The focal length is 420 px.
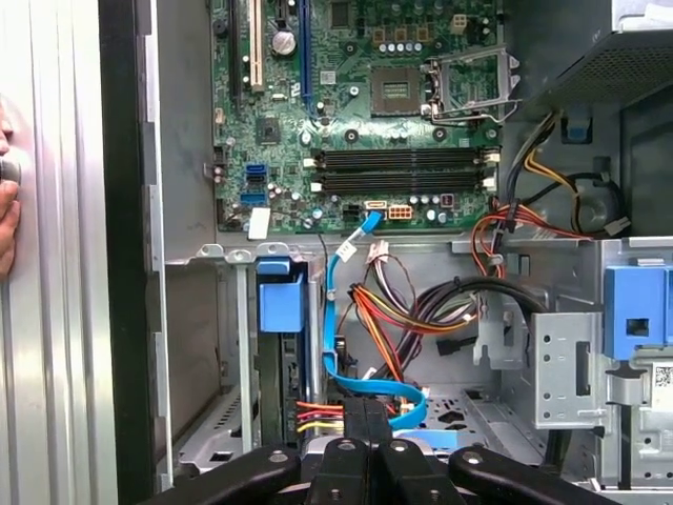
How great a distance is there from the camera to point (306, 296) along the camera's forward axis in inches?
9.26

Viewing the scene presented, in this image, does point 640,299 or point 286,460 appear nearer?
point 286,460

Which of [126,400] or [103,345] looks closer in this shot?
[126,400]

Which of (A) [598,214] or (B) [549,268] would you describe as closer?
(B) [549,268]

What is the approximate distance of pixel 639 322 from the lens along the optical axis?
20.6 cm

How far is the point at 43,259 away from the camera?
15.47 inches

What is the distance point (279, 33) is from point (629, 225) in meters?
0.34

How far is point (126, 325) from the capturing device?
0.21 m

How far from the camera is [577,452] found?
9.20 inches

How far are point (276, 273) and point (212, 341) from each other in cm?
17.4

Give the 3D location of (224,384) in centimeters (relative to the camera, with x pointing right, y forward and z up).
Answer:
(-10.3, 38.1, -11.6)

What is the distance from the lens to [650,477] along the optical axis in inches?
8.54

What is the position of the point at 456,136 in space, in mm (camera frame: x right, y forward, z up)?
(103, 356, 104)

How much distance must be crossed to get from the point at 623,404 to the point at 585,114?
0.24m

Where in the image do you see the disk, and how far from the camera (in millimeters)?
[281, 317], 225 millimeters

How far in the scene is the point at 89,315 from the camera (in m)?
0.39

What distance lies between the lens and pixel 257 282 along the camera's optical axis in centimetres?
22.6

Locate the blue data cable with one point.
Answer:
[366, 386]

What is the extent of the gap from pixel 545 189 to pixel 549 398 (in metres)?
0.21
